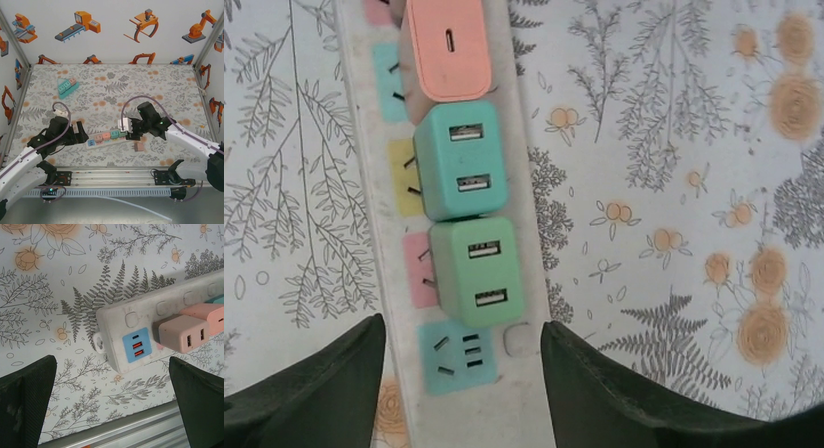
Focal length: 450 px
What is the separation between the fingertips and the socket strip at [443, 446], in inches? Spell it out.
Four inches
